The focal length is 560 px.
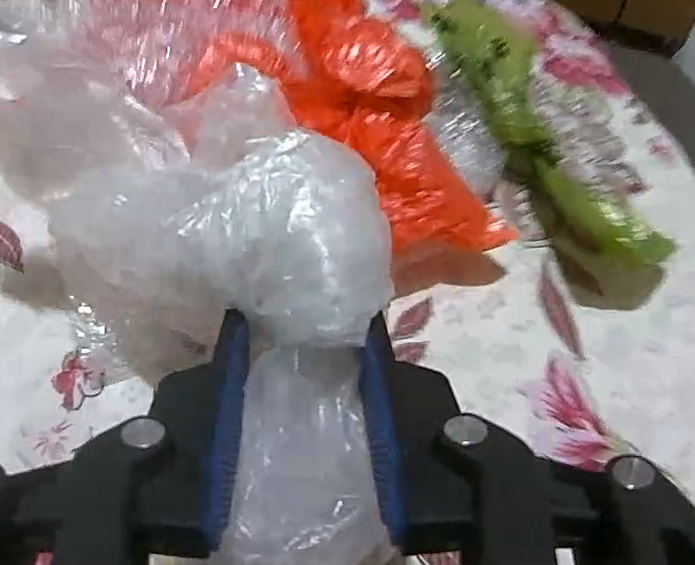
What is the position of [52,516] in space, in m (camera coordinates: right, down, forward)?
(-0.040, 0.035, 0.066)

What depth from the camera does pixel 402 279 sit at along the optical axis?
0.663ft

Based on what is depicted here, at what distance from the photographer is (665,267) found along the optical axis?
0.772ft

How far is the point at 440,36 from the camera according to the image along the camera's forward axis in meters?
0.262

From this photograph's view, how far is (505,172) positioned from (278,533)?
20.5 centimetres

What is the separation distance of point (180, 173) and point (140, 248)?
0.021 m

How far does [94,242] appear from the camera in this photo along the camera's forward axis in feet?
0.421

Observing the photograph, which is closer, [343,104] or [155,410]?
[155,410]

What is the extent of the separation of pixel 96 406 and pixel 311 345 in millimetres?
77

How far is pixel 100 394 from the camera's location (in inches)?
5.88

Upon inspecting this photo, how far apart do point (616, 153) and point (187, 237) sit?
0.261m

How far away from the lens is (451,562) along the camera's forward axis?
0.464 feet

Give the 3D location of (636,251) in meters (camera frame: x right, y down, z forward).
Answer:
(0.116, -0.008, 0.204)

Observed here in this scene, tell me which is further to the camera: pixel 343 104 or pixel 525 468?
pixel 343 104

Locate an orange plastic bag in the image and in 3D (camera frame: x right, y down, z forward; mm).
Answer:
(378,108), at (12, -62, 195)

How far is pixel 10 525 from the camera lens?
0.064m

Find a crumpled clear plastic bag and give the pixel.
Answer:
(236, 225)

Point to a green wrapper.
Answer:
[543,136]

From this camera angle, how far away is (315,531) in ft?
0.322

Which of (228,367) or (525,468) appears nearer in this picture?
(525,468)
